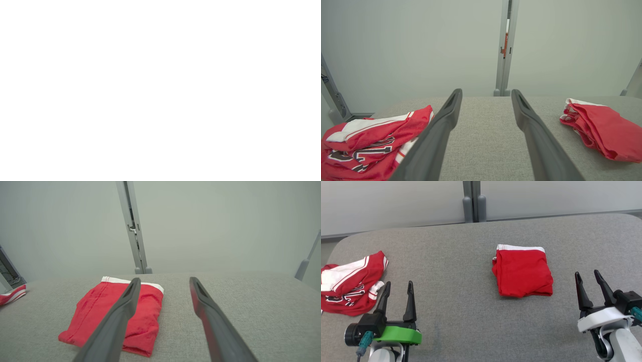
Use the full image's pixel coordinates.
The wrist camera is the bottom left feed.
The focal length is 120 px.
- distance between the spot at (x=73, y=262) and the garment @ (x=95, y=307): 75.0 centimeters
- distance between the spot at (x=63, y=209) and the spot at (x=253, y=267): 110.5 centimeters
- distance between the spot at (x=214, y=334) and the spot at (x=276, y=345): 20.5 centimeters
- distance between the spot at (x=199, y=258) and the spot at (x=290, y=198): 47.9 centimeters
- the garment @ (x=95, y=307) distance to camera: 23.3 centimeters
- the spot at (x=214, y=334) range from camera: 6.3 centimeters
